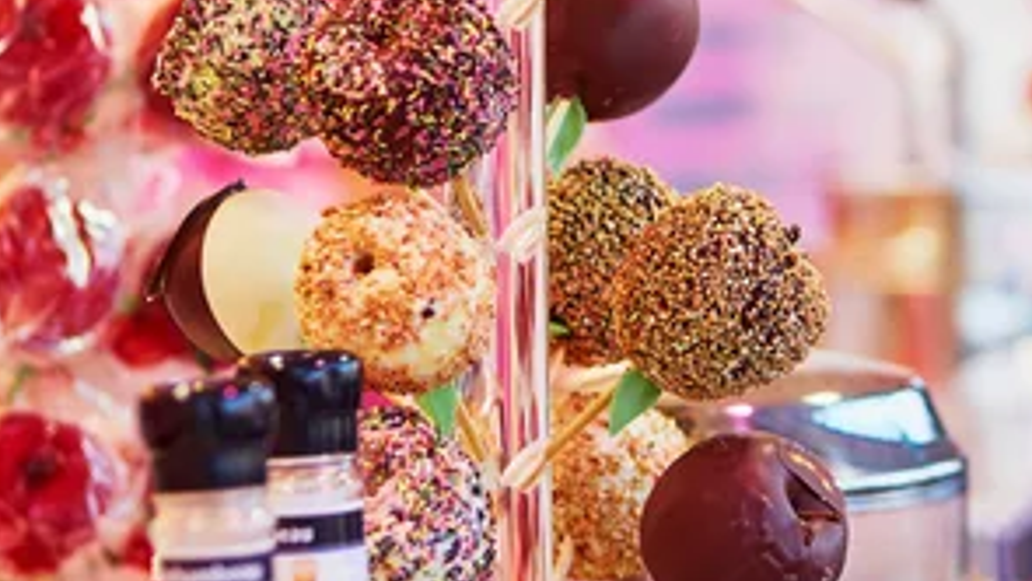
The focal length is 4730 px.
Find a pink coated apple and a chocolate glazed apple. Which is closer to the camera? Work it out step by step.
Pink coated apple: pixel (40, 264), depth ~ 193.0 cm
Chocolate glazed apple: pixel (746, 533), depth ~ 163.4 cm
Depths: 163.4 < 193.0
Closer: chocolate glazed apple
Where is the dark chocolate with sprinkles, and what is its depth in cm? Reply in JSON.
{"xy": [407, 75], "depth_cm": 157.1}
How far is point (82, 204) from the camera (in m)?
1.962
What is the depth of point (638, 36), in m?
1.755
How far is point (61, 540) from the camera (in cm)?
192.4
